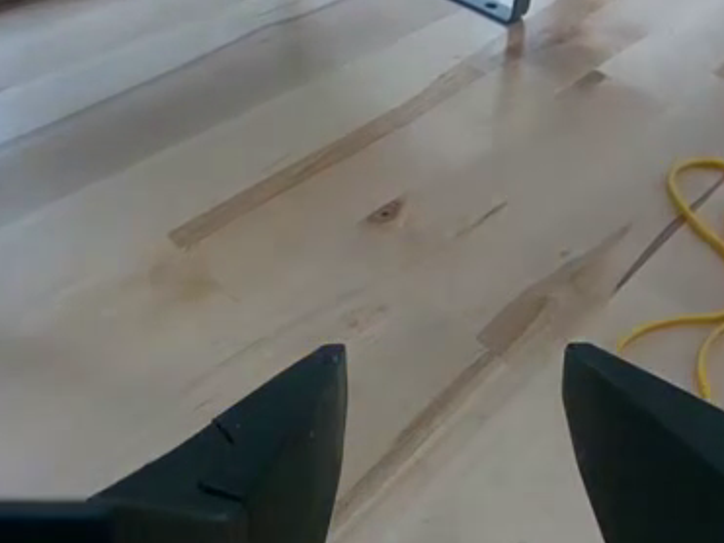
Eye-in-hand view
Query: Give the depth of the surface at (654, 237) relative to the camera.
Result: Approx. 235 mm
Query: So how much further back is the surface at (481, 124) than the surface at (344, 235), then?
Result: Approx. 47 mm
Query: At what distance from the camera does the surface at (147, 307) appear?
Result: Approx. 215 mm
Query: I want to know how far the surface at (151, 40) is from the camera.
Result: Approx. 331 mm
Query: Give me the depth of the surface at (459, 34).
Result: Approx. 337 mm
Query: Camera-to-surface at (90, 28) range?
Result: Approx. 340 mm
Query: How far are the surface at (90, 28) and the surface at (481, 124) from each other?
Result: Approx. 214 mm
